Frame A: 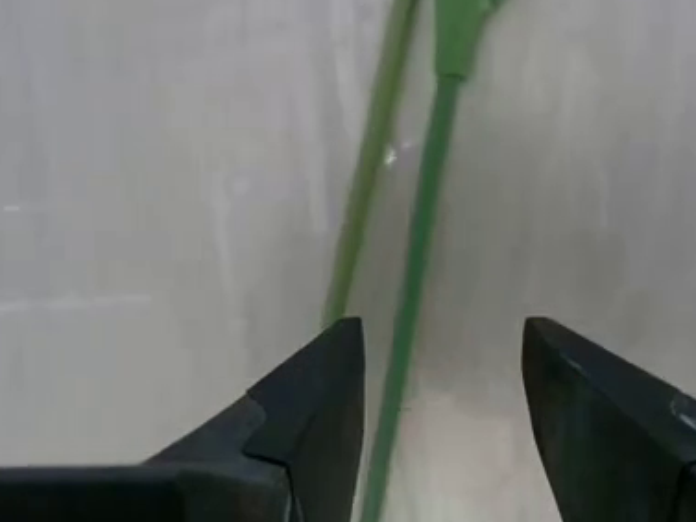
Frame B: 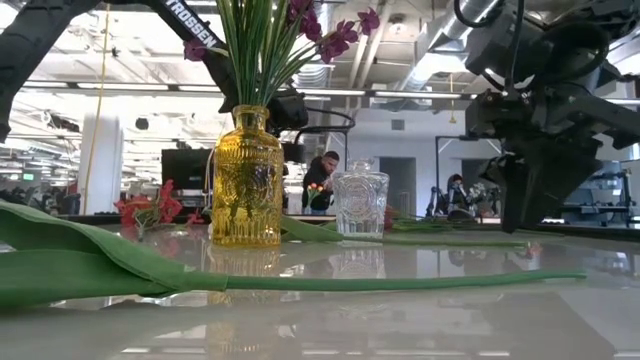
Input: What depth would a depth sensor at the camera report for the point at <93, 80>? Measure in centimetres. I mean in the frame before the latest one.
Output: 13cm
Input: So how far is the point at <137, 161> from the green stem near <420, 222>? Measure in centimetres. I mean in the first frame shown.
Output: 6cm
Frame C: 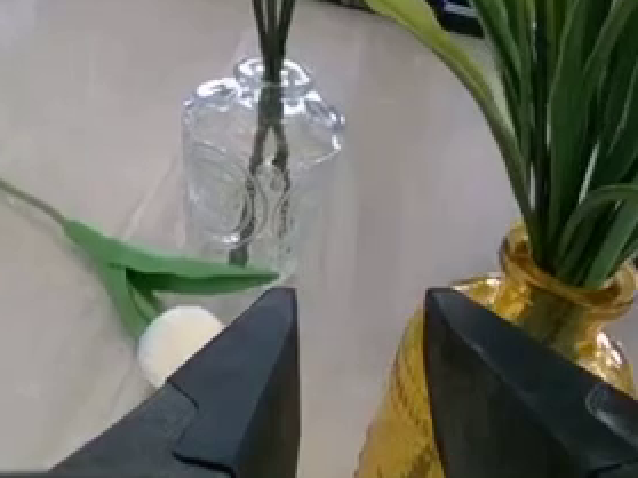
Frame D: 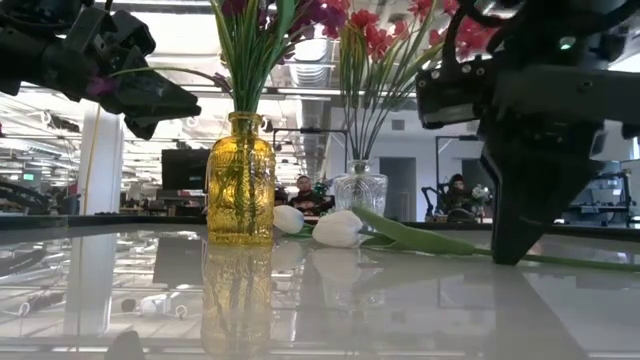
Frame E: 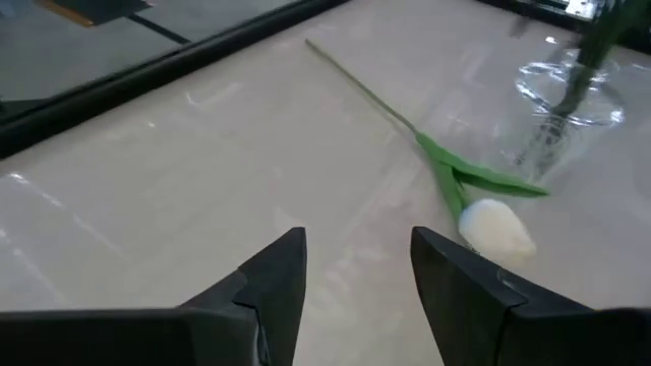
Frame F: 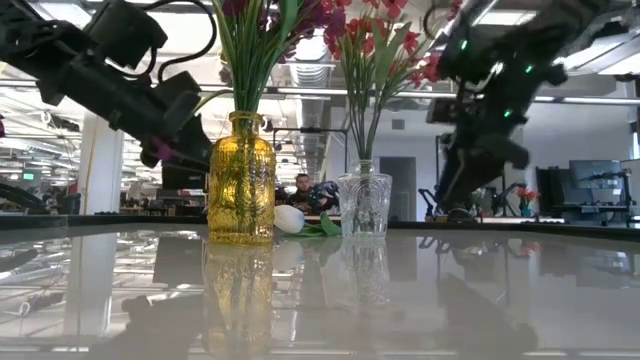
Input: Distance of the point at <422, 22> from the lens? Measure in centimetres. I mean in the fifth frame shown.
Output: 47cm
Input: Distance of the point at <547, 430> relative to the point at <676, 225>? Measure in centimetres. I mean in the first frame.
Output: 5cm
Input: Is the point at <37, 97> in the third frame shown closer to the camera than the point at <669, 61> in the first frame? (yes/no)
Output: No
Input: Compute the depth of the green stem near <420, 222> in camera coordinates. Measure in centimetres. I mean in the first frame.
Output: 12cm
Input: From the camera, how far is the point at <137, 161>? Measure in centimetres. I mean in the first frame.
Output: 13cm
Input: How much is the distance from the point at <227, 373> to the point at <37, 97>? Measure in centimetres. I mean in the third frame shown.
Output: 42cm
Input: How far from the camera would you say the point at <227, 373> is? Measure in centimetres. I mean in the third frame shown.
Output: 8cm
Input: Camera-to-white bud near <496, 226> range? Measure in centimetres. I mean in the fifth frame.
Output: 20cm
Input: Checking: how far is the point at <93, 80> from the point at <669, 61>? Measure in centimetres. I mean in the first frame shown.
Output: 12cm
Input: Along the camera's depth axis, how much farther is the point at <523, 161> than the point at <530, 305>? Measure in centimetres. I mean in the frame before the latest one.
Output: 18cm
